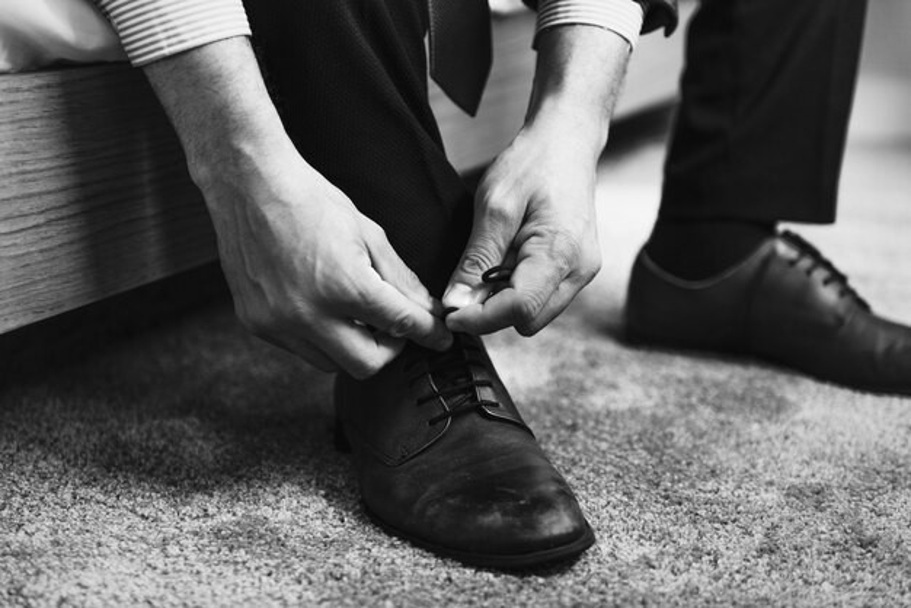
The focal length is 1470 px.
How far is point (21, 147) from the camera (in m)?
0.974
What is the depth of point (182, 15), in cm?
91.4
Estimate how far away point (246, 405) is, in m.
1.178
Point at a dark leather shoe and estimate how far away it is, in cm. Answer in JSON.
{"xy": [457, 463], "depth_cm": 95.9}
